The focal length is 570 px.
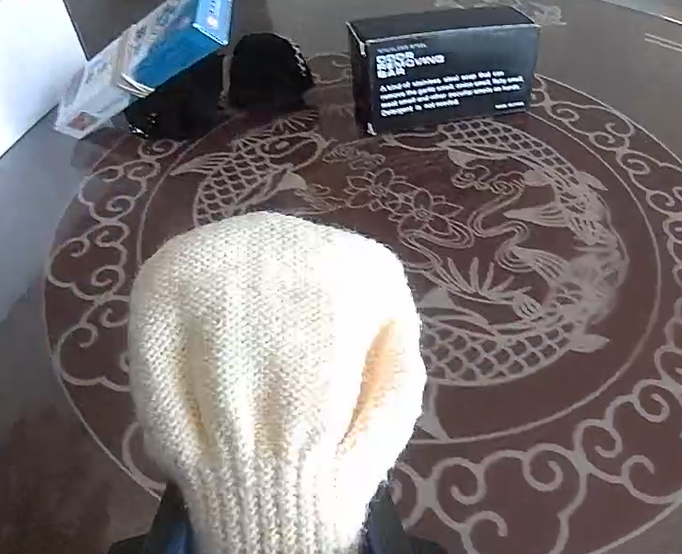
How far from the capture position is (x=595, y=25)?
42.1cm

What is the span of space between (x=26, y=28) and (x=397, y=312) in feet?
1.220

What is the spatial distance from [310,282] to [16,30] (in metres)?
0.357

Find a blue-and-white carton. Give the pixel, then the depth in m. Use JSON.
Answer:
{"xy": [157, 56], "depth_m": 0.278}

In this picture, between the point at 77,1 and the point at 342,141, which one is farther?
the point at 77,1

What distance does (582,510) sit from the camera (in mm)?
175

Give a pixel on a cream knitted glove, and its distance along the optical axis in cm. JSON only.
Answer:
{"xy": [276, 379], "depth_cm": 10.4}

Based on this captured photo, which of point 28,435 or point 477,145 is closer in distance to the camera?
point 28,435

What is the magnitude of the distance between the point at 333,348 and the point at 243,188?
0.204m

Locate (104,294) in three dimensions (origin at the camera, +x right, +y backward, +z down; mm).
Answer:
(-113, -256, 7)

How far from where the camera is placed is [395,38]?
0.895ft

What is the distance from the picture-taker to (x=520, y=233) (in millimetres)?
261

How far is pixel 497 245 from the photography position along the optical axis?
25.7 centimetres

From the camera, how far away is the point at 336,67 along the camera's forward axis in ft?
1.235

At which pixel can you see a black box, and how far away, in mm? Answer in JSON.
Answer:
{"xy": [447, 70], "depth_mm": 293}

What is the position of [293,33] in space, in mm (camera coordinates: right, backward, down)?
(-33, -421, -194)

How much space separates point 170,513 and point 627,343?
0.198m

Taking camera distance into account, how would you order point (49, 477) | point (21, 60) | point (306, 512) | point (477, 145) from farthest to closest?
point (21, 60), point (477, 145), point (49, 477), point (306, 512)

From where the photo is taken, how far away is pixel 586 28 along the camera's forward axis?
1.362 feet

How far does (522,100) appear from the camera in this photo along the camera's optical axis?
322mm
